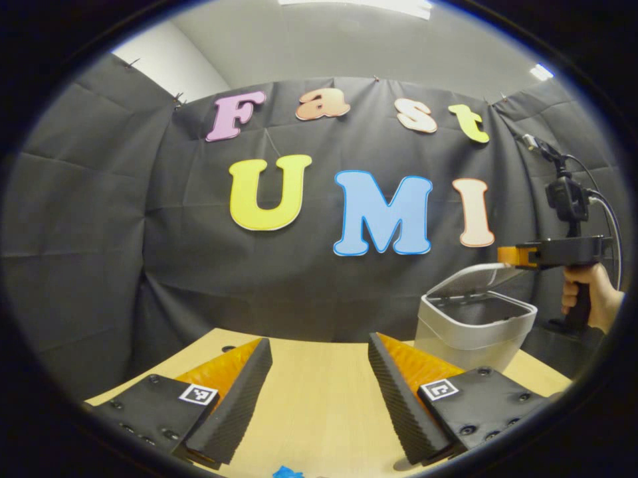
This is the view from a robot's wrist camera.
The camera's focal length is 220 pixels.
estimated depth of the surface at <328, 224>: 72.5 cm.
estimated depth of the surface at <292, 117>: 75.5 cm.
estimated depth of the surface at <273, 141>: 75.2 cm.
estimated depth of the surface at <450, 273>: 66.4 cm.
estimated depth of the surface at <480, 160>: 69.0 cm.
estimated depth of the surface at <212, 381>: 7.5 cm.
